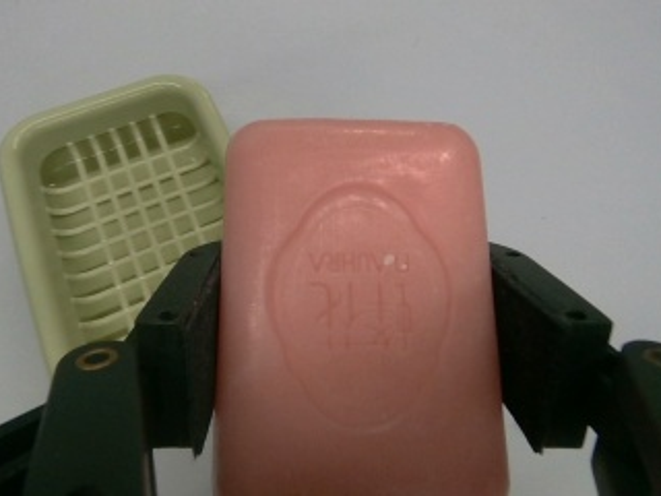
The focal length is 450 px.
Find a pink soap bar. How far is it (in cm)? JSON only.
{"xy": [360, 399], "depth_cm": 7.6}
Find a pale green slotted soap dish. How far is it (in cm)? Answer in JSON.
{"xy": [110, 162], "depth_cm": 18.5}
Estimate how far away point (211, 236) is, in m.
0.175
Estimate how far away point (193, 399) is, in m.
0.071
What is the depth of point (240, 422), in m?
0.076
